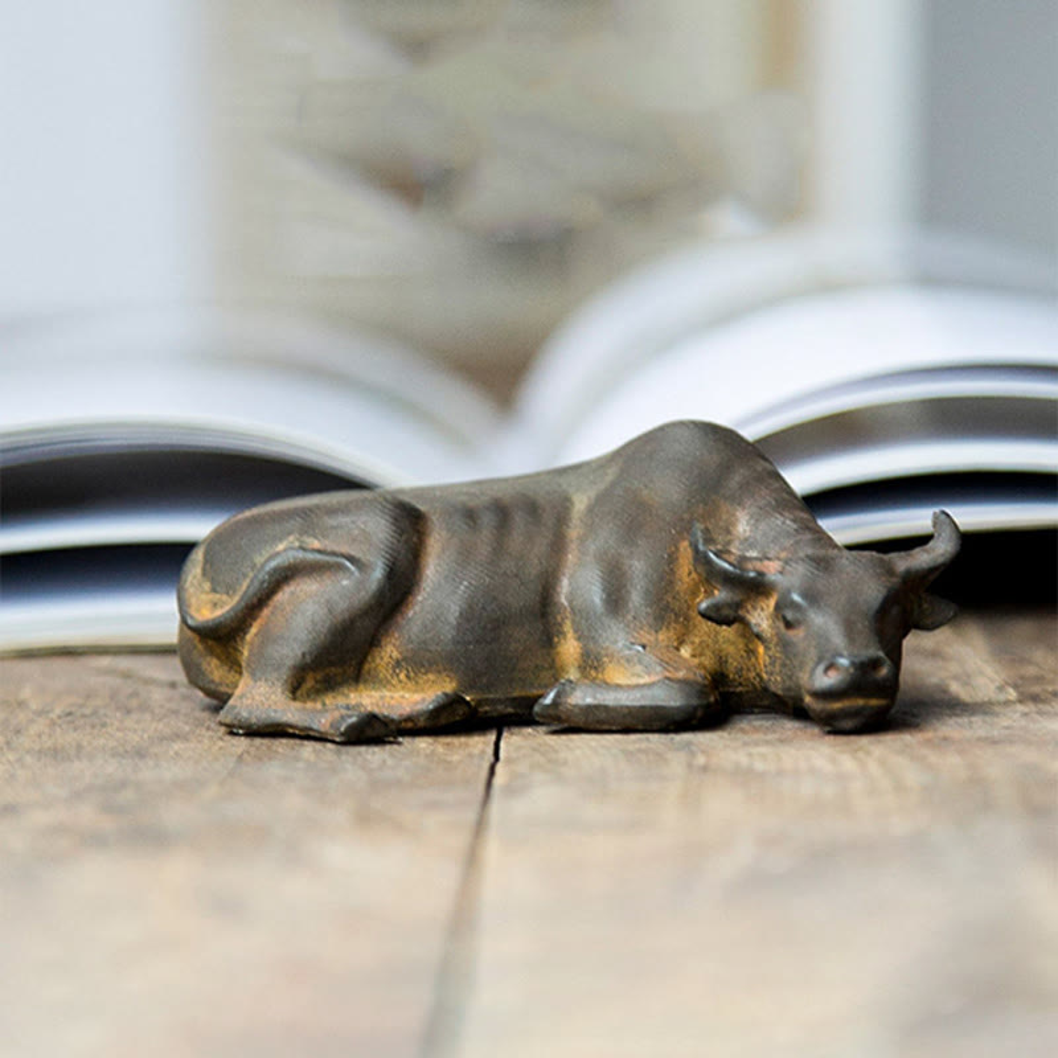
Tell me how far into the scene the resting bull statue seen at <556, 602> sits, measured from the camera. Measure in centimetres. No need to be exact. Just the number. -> 31
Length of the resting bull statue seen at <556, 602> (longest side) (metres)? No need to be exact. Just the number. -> 0.09
